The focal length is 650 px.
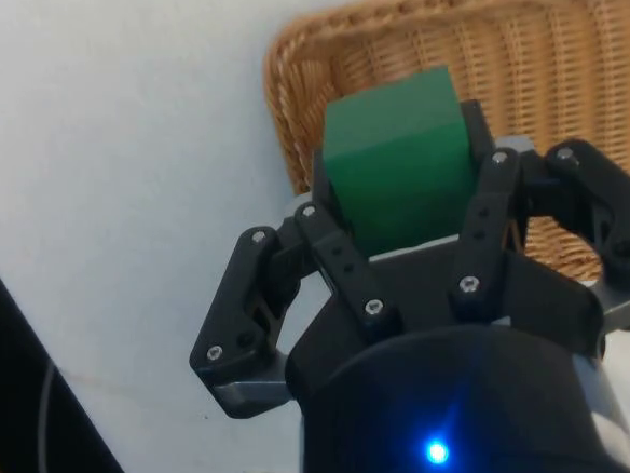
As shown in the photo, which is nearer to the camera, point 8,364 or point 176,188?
point 176,188

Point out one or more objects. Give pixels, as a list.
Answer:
- green cube (398,163)

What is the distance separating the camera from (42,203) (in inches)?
19.34

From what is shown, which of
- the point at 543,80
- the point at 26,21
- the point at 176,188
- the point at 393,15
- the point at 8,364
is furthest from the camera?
the point at 8,364

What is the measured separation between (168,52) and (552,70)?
23.0cm

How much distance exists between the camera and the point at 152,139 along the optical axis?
44.9 cm

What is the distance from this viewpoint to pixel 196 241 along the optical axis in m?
0.496

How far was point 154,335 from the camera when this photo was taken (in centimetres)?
56.2

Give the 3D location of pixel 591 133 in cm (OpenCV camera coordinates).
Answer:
(16.5, -6.2, 39.7)

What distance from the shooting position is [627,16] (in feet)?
1.173

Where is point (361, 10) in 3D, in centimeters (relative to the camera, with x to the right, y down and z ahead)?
(2.3, -11.0, 32.2)

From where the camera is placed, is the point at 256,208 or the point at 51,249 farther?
the point at 51,249

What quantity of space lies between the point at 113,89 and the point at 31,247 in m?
0.165

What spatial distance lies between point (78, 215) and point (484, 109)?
30.2 centimetres

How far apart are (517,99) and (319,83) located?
0.117 m

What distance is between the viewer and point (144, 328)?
0.559 metres

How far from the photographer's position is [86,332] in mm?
569

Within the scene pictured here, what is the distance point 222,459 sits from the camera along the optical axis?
66.1 centimetres
